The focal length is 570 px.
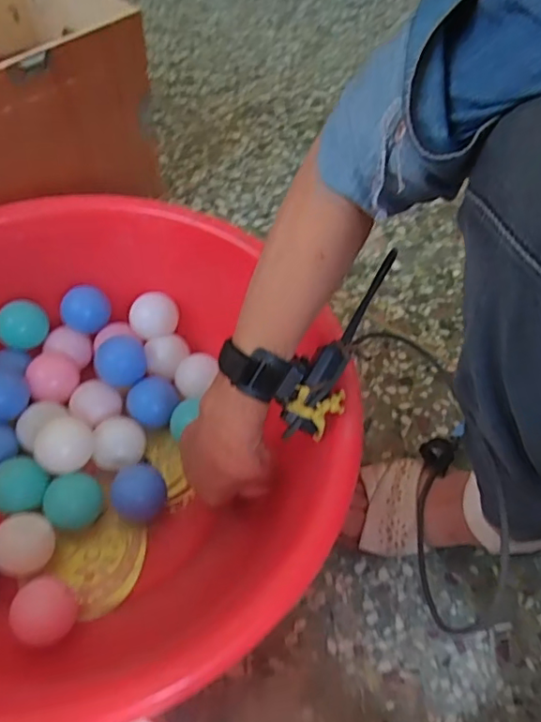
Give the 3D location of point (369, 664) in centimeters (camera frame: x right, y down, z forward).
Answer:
(8.6, 26.2, 48.8)

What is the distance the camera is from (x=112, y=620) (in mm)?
487

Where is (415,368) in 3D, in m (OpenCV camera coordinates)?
(0.177, 0.009, 0.692)

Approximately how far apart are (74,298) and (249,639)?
426 mm

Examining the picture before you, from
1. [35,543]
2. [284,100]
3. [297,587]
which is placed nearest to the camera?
[297,587]

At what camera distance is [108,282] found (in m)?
0.639

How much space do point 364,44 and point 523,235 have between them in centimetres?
120.9

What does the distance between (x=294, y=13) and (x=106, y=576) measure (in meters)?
1.303

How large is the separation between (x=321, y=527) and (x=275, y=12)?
1288 mm

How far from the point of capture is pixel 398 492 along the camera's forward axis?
53.4 centimetres

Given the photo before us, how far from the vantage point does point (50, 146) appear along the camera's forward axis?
0.647m

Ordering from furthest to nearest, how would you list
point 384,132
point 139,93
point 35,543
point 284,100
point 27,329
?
point 284,100 > point 139,93 > point 27,329 > point 35,543 > point 384,132

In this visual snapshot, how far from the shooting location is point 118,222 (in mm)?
608

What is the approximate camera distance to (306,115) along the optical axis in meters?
1.036

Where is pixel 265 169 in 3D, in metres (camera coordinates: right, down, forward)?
(-0.008, -0.312, 0.924)

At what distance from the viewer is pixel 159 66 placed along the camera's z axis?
111.6 cm

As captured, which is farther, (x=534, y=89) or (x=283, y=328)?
(x=283, y=328)

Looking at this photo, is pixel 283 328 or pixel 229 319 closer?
pixel 283 328

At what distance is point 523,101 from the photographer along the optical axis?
0.765 feet

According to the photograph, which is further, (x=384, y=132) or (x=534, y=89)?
(x=384, y=132)

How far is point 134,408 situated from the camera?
59.3cm

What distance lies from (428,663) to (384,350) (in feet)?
1.146

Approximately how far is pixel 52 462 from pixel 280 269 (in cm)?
29.5
